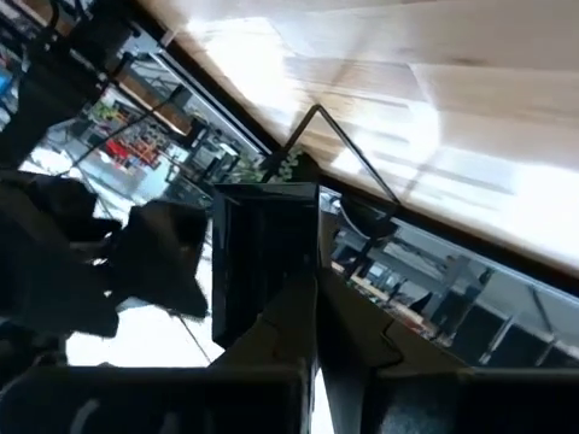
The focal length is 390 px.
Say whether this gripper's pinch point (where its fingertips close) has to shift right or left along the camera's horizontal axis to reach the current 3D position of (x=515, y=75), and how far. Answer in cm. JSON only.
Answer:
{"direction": "right", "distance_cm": 10.9}

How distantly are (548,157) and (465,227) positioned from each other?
0.728ft

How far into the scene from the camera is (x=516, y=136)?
248 millimetres

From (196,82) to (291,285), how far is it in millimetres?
548

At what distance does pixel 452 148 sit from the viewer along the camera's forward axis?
0.313 m

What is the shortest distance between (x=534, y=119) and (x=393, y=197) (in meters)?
0.308

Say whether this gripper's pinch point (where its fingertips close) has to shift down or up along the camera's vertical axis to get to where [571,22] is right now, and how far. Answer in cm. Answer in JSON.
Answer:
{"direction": "up", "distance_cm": 9.9}

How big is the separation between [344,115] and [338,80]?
6.2 centimetres

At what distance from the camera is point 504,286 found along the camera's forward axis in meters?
3.445

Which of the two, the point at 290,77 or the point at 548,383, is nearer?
the point at 548,383

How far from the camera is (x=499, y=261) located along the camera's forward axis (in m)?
0.430

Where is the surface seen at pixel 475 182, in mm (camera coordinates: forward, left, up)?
(340, -162, 30)

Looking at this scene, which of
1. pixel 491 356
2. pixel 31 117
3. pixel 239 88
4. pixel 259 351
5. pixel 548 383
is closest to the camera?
pixel 548 383

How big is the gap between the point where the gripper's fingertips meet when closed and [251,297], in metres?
0.032

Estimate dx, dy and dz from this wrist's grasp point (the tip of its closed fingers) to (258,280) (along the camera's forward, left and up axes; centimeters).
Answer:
(2.2, 1.9, -0.1)

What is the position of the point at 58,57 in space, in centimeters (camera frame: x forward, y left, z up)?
(45.8, 27.5, 19.0)

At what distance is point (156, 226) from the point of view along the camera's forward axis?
202 mm

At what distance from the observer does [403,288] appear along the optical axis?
3.603m

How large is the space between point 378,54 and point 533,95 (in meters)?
0.101

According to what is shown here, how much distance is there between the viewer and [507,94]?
0.722 ft

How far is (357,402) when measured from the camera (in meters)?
0.068

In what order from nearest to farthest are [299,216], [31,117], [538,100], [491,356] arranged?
1. [299,216]
2. [538,100]
3. [31,117]
4. [491,356]

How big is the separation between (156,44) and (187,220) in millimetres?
379

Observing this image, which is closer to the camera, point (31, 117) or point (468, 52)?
point (468, 52)

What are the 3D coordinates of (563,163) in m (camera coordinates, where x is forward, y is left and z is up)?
(0.240, -0.169, 0.033)

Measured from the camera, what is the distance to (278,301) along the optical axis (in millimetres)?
81

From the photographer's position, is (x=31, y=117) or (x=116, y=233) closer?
(x=116, y=233)
